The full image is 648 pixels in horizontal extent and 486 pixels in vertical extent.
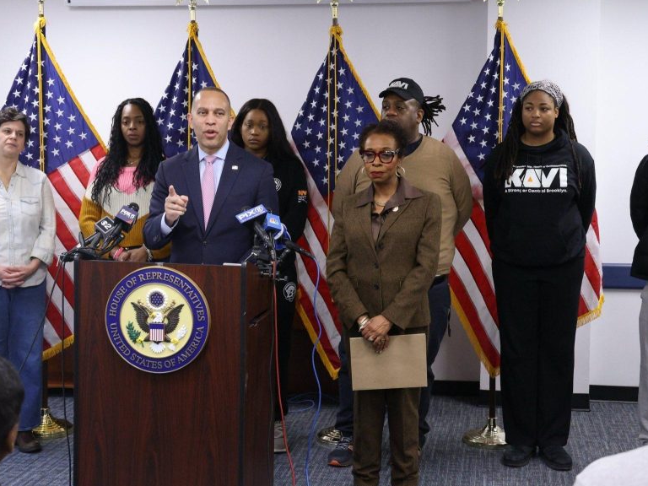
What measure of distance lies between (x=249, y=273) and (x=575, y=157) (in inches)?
77.6

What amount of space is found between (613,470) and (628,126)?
444 centimetres

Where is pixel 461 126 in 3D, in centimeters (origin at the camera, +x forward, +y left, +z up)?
(445, -76, 64)

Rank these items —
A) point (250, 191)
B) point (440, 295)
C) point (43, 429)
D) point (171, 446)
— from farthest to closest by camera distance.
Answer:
point (43, 429) → point (440, 295) → point (250, 191) → point (171, 446)

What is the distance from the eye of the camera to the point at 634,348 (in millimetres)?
5216

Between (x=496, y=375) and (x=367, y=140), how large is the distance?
1.93 meters

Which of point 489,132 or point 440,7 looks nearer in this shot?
point 489,132

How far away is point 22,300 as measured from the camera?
168 inches

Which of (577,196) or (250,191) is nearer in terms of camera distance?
(250,191)

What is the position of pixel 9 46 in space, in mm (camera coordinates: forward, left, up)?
(5646, 2179, 1360)

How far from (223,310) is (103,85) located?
3492 millimetres

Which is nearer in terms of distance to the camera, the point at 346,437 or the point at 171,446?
the point at 171,446

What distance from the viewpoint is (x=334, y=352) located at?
15.8ft

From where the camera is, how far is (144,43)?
5.56m

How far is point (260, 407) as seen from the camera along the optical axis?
2.93 meters

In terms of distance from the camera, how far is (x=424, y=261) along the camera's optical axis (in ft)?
10.7

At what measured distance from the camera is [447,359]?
5420 mm

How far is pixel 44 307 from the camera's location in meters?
4.38

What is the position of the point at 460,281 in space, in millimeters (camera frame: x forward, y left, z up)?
(4654, -785, -221)

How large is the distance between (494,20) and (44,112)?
275 centimetres

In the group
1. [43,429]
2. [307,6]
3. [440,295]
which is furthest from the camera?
[307,6]

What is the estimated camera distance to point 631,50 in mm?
5094

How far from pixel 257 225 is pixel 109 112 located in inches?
127
